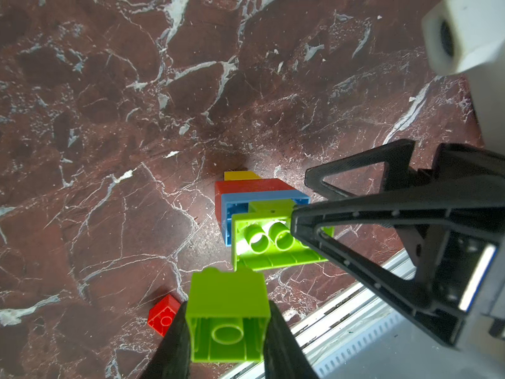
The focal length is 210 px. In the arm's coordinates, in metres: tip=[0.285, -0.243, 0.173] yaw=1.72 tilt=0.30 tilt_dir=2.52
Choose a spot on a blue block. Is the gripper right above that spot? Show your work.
Blue block: pixel (235, 201)
Spot straight below the gripper: (228, 309)
Gap right in the image: about 0.018 m
Gap up in the image: about 0.028 m
Image right, in the arm's axes = (cos(yaw), sin(yaw)) = (cos(1.72), sin(1.72)) = (-0.149, 0.989)
Image up, in the arm's axes = (-sin(yaw), cos(yaw)) = (-0.989, -0.149)
Move = gap right * image right + gap up * image up = 0.018 * (-0.149, 0.989) + 0.028 * (-0.989, -0.149) = (-0.030, 0.014) m
Target = tip + move = (0.285, -0.243) + (-0.030, 0.014) = (0.255, -0.229) m
Distance to move = sqrt((-0.030)^2 + 0.014^2) = 0.033 m
Lined up (within 0.02 m)? 0.033 >= 0.02, so no
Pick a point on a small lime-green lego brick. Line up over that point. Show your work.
Small lime-green lego brick: pixel (227, 308)
Spot straight below the gripper: (228, 309)
Gap right in the image: about -0.003 m
Gap up in the image: about 0.012 m
Image right, in the arm's axes = (cos(yaw), sin(yaw)) = (cos(1.72), sin(1.72)) = (-0.149, 0.989)
Image up, in the arm's axes = (-sin(yaw), cos(yaw)) = (-0.989, -0.149)
Move = gap right * image right + gap up * image up = -0.003 * (-0.149, 0.989) + 0.012 * (-0.989, -0.149) = (-0.011, -0.005) m
Target = tip + move = (0.285, -0.243) + (-0.011, -0.005) = (0.274, -0.248) m
Distance to move = sqrt((-0.011)^2 + (-0.005)^2) = 0.012 m
Lined up before moving (within 0.02 m)? 0.012 < 0.02, so yes
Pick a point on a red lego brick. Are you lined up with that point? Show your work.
Red lego brick: pixel (162, 315)
Spot straight below the gripper: (228, 309)
Gap right in the image: about -0.050 m
Gap up in the image: about -0.125 m
Image right, in the arm's axes = (cos(yaw), sin(yaw)) = (cos(1.72), sin(1.72)) = (-0.149, 0.989)
Image up, in the arm's axes = (-sin(yaw), cos(yaw)) = (-0.989, -0.149)
Move = gap right * image right + gap up * image up = -0.050 * (-0.149, 0.989) + (-0.125) * (-0.989, -0.149) = (0.131, -0.031) m
Target = tip + move = (0.285, -0.243) + (0.131, -0.031) = (0.416, -0.274) m
Distance to move = sqrt(0.131^2 + (-0.031)^2) = 0.135 m
Lined up (within 0.02 m)? 0.135 >= 0.02, so no
